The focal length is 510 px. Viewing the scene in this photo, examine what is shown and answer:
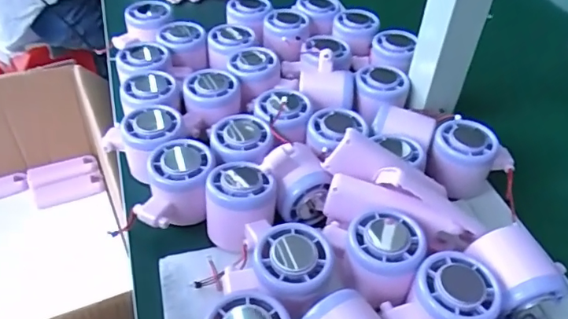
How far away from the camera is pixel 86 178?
2.681ft

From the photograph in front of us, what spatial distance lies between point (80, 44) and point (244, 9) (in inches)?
27.00

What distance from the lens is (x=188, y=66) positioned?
56.3cm

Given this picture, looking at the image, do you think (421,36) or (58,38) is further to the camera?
(58,38)

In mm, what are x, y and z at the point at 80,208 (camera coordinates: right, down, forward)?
(-325, 78, 808)

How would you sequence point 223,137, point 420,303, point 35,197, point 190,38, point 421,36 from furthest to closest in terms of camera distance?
point 35,197, point 190,38, point 421,36, point 223,137, point 420,303

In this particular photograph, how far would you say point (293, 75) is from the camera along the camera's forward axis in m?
0.543

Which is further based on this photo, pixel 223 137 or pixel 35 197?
pixel 35 197

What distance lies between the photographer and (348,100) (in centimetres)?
51.7

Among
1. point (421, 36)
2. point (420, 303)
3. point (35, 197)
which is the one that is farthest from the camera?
point (35, 197)

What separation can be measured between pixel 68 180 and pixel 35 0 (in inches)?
18.30

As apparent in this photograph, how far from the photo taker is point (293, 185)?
41.0cm

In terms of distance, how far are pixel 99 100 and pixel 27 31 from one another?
0.491m

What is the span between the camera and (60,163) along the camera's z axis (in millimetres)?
845

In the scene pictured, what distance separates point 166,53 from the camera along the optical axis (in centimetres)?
54.0

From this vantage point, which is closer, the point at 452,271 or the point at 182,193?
the point at 452,271

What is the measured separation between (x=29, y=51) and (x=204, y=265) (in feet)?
3.205

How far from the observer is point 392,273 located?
1.138ft

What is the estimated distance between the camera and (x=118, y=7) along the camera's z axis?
1008 mm

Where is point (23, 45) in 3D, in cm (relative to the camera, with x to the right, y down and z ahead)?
(-59.5, -25.9, 115.6)

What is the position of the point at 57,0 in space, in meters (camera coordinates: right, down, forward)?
(-0.474, -0.334, 1.062)

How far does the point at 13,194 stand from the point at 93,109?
0.190 m

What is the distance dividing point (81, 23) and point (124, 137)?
77.0 centimetres
